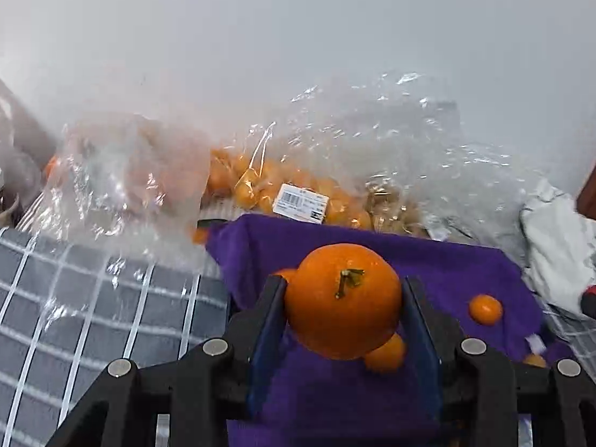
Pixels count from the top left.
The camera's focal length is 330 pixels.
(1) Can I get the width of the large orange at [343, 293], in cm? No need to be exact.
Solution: 4 centimeters.
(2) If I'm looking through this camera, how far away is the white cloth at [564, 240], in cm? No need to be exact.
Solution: 39 centimeters.
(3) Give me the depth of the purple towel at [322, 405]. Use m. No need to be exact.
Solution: 0.21 meters.
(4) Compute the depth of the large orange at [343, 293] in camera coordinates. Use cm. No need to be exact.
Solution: 11 centimeters.
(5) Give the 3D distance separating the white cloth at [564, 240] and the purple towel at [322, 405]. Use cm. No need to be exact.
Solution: 39 centimeters.
